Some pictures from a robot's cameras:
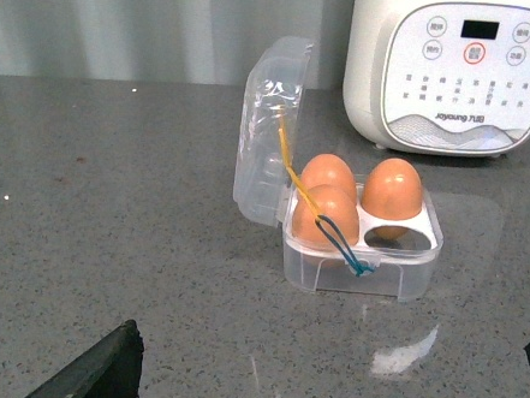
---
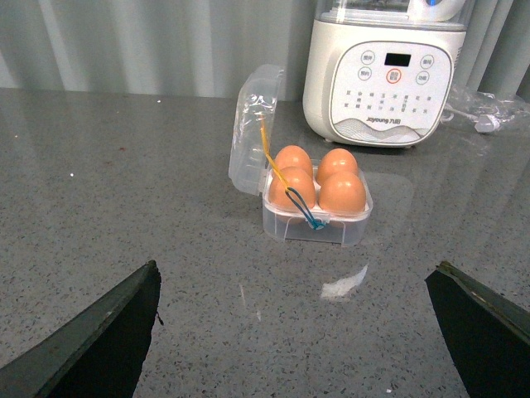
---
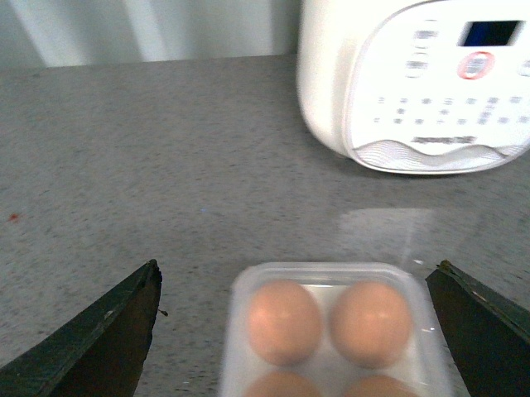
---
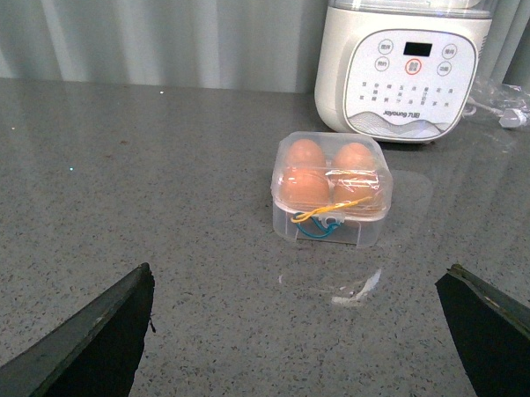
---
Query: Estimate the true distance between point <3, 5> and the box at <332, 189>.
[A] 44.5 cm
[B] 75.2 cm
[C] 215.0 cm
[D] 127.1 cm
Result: [B]
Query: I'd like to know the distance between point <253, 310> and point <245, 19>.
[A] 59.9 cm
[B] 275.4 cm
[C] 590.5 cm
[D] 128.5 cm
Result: [A]
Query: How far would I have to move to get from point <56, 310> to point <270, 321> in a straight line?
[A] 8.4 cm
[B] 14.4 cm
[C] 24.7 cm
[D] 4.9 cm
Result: [B]
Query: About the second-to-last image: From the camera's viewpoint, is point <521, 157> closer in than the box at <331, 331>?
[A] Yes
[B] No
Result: [B]
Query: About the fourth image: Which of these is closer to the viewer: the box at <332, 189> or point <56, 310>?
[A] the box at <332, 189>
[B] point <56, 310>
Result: [B]
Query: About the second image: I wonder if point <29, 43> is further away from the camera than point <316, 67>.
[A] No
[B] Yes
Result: [B]
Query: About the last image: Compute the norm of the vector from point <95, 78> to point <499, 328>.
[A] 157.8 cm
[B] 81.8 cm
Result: [B]
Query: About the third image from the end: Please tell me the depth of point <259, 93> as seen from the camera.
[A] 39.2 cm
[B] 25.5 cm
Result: [B]
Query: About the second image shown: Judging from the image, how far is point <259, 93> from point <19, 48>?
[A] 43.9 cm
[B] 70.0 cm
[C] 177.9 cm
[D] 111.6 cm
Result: [B]
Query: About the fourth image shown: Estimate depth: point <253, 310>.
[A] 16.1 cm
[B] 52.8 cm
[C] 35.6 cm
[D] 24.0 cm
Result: [D]
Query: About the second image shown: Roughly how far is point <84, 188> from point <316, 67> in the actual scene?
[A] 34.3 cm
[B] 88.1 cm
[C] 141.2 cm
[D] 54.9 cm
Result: [A]
